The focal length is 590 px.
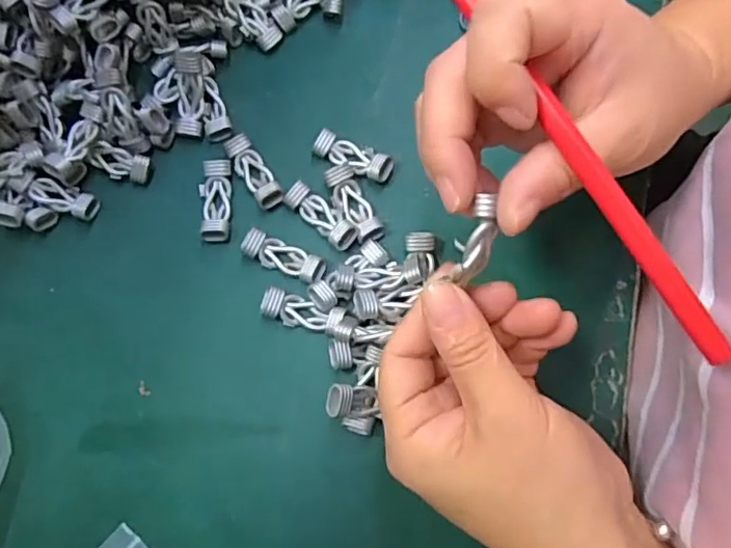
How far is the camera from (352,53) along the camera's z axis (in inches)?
13.68

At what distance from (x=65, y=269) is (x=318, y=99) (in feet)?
0.549

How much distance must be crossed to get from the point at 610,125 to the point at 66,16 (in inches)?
10.83

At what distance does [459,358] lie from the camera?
8.13 inches

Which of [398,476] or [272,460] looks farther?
[272,460]

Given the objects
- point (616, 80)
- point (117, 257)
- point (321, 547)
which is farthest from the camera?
point (117, 257)

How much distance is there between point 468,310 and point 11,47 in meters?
0.286

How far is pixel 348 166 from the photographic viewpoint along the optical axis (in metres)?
0.319

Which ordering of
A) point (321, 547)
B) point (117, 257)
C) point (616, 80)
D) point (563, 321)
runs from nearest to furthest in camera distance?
1. point (616, 80)
2. point (563, 321)
3. point (321, 547)
4. point (117, 257)

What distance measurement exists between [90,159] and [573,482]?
287 mm

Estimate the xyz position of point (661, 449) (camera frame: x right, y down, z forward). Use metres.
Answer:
(0.119, 0.070, 0.239)

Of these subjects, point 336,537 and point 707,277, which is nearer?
point 707,277

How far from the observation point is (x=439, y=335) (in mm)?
211

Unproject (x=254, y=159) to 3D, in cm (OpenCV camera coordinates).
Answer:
(-6.1, -6.3, 32.7)

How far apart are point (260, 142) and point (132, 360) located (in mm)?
136

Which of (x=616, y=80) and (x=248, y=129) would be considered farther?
(x=248, y=129)

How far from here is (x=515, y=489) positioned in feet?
0.627

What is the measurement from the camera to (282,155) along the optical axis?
33.0 cm

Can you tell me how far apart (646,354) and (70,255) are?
302mm

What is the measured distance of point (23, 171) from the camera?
31.5 centimetres

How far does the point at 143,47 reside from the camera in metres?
0.344

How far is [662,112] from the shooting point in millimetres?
207

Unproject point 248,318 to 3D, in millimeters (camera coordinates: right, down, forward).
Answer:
(-61, 23, 311)
